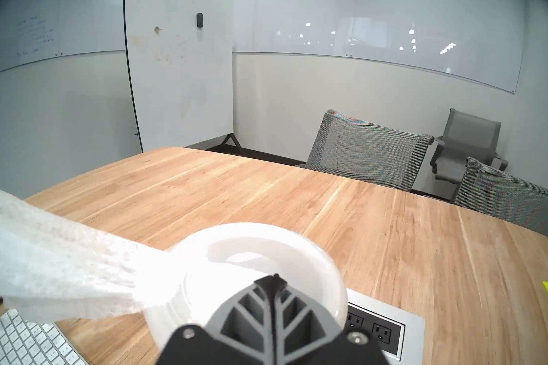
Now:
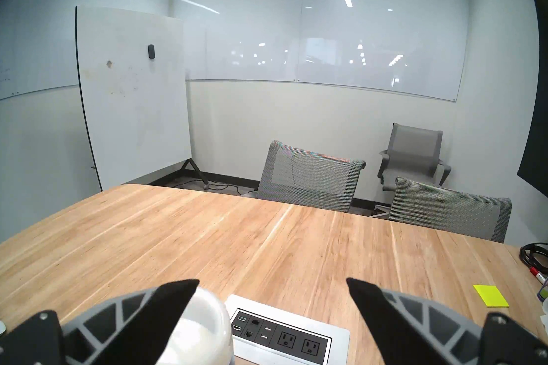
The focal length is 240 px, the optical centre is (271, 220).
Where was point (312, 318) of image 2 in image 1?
[380, 299]
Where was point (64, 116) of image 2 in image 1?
[109, 80]
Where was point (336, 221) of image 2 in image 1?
[398, 199]
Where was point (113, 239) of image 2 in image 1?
[156, 196]
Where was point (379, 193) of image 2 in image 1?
[429, 183]
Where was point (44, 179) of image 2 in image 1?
[86, 142]
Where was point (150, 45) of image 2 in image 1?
[199, 14]
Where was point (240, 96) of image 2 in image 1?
[288, 70]
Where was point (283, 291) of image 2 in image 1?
[344, 266]
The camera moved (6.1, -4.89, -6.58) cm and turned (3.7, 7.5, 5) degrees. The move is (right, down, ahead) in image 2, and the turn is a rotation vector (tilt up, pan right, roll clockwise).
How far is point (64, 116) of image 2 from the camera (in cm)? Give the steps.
Same point in image 1: (109, 80)
Lens distortion: too large to triangulate
Depth by eye ≈ 162.8 cm
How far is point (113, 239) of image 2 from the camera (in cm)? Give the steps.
Same point in image 1: (156, 196)
Lens distortion: too large to triangulate
Depth by eye ≈ 64.9 cm
